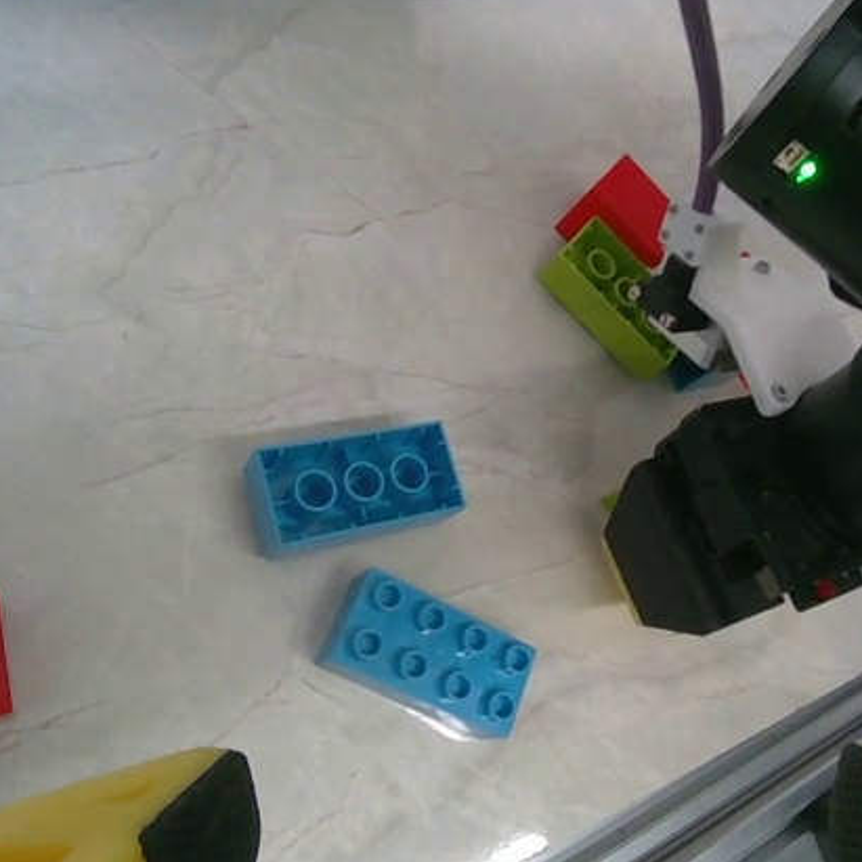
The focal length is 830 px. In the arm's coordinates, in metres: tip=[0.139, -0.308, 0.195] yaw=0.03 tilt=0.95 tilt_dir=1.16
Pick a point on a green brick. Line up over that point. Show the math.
Green brick: pixel (594, 273)
Spot straight below the gripper: (219, 798)
Error right in the picture ≈ 0.114 m
Error up in the picture ≈ 0.200 m
Picture right, in the arm's axes = (cos(yaw), sin(yaw)) = (cos(0.03), sin(0.03)) = (1.000, 0.030)
Picture up, in the arm's axes = (-sin(yaw), cos(yaw)) = (-0.030, 1.000)
Move = error right * picture right + error up * picture up = 0.114 * (1.000, 0.030) + 0.200 * (-0.030, 1.000) = (0.108, 0.203) m
Target = tip + move = (0.139, -0.308) + (0.108, 0.203) = (0.247, -0.105) m
Length of the move = sqrt(0.108^2 + 0.203^2) = 0.230 m
Lined up to begin with (within 0.02 m)? 0.230 >= 0.02, so no
